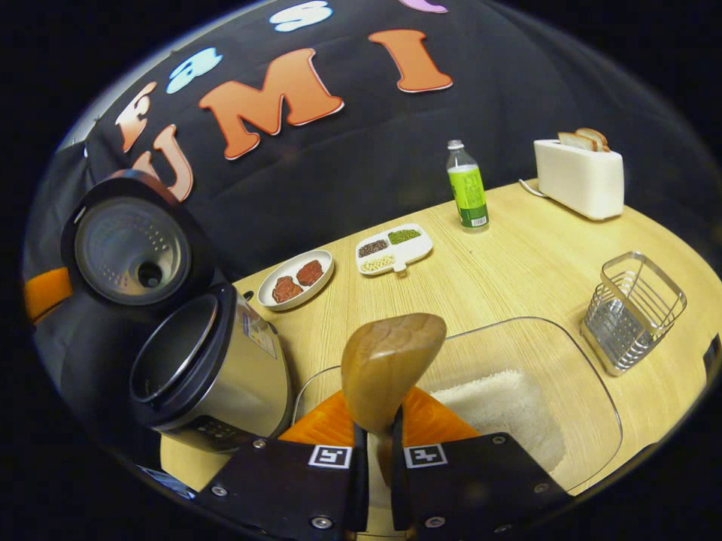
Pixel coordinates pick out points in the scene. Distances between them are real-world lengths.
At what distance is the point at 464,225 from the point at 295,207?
46.9 cm

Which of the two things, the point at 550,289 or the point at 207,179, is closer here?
the point at 550,289

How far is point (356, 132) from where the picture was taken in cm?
54.3

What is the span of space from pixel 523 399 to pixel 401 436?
6.76 inches

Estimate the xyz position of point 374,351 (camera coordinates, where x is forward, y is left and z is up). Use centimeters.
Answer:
(7.8, -0.5, -3.2)

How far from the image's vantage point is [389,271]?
456mm

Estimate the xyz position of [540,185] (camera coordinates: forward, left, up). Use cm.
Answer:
(44.3, -44.5, 24.9)

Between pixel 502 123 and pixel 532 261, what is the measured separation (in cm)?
52.9

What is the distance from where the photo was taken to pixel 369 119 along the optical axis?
517 millimetres

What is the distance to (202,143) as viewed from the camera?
49.7 cm

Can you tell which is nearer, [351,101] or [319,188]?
[351,101]

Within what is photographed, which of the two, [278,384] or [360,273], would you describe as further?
[360,273]

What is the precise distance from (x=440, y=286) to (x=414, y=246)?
138 millimetres

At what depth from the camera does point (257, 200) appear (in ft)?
2.103

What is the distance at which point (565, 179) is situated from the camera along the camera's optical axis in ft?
1.089

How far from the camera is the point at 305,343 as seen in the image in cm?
37.2

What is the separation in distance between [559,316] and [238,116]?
842 mm

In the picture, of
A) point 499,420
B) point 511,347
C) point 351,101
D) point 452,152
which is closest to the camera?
point 499,420

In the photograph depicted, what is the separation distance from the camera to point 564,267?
27.3 cm

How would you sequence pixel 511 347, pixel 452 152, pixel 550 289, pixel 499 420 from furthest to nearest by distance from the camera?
pixel 452 152, pixel 550 289, pixel 511 347, pixel 499 420

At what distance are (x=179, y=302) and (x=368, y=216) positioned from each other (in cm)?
55.7

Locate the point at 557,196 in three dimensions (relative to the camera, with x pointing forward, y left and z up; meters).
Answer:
(0.386, -0.443, 0.197)

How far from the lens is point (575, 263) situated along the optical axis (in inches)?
10.43
